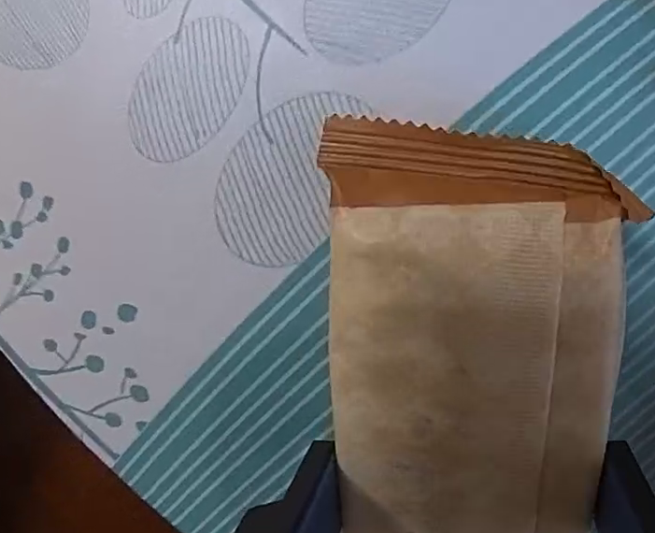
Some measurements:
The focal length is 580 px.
> Estimate depth: the spot at (186, 373).
A. 0.23 meters
B. 0.16 meters
A
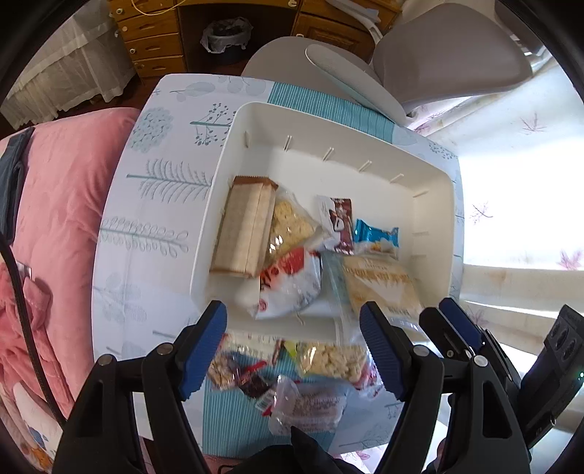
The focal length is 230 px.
> Estimate depth: the spot at (337, 230).
A. 0.50 meters
B. 1.46 meters
C. 0.30 meters
D. 0.86 meters
C
